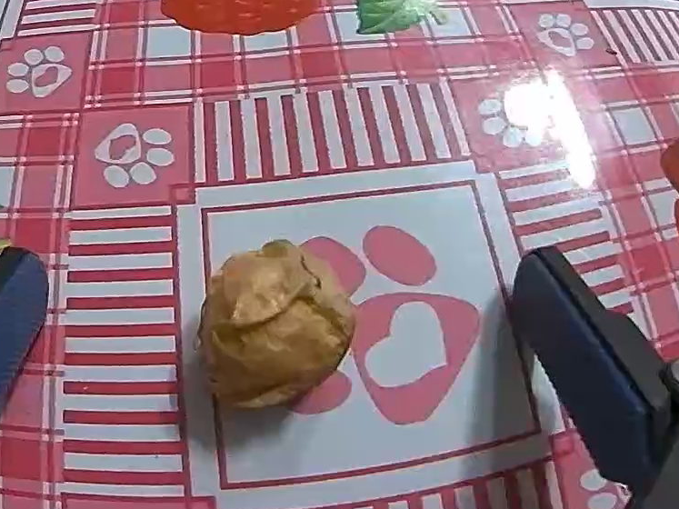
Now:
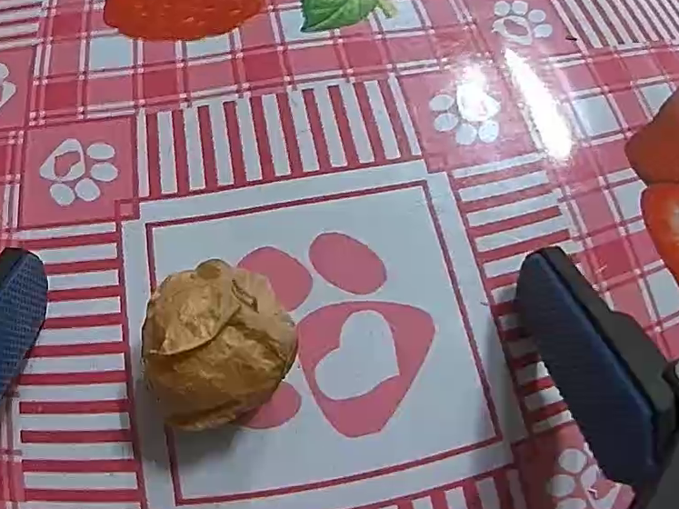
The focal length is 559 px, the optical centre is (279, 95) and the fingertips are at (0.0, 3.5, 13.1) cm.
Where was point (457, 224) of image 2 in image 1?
[503, 222]
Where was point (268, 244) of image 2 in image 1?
[323, 233]
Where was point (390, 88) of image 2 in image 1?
[441, 91]
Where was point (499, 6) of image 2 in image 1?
[544, 19]
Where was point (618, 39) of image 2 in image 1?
[655, 55]
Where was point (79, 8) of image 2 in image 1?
out of view
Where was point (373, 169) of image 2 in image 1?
[424, 167]
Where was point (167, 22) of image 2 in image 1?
[225, 16]
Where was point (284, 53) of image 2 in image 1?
[340, 52]
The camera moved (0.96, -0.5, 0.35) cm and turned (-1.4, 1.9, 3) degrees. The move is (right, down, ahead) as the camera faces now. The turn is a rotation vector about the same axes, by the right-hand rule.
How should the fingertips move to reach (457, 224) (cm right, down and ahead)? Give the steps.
In image 1: (503, 222)
Lens distortion: too large to triangulate
Depth by eye ≈ 11.9 cm
Right of the camera ≈ 4.0 cm
Down from the camera ≈ 2.9 cm
Offset = (right, down, depth) - fingertips = (4.0, 2.9, 11.9) - (0.0, 3.5, 13.1) = (4.0, -0.6, -1.2) cm
Between the fingers? maybe
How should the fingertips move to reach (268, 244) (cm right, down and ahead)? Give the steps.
In image 1: (323, 233)
Lens distortion: small
Corrected for the turn = (323, 233) rotated by (1.4, -1.9, -3) degrees = (311, 216)
Shift in x = 311 - 268 = 43 px
Pixels from centre = 311 - 279 = 32 px
Depth = (focal length · move right - pixels from centre · move ahead) / shift = (559 · 0.96 - 32 · 0.35) / 43 = (536.64 - 11.2) / 43 = 525.44 / 43 = 12.2 cm
Right of the camera = (x - centre x) · depth / focal length = (268 - 279) · 12.2 / 559 = -0.2 cm
Down from the camera = (y - centre y) · depth / focal length = (244 - 95) · 12.2 / 559 = 3.3 cm
Offset = (right, down, depth) - fingertips = (-0.2, 3.3, 12.2) - (0.0, 3.5, 13.1) = (-0.2, -0.2, -0.9) cm
Between the fingers? yes
